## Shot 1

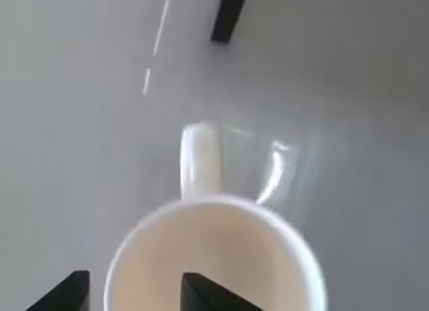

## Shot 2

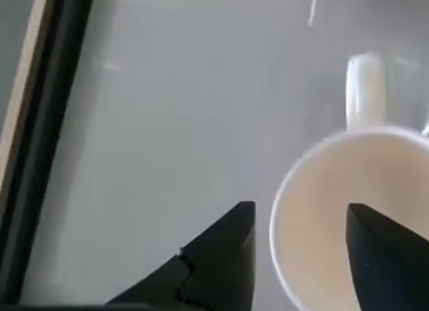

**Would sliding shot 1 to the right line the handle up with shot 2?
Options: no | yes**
yes

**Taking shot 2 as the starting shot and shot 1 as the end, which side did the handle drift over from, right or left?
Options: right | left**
right

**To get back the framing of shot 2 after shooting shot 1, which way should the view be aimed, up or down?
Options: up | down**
down

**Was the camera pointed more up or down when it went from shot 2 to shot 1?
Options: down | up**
up

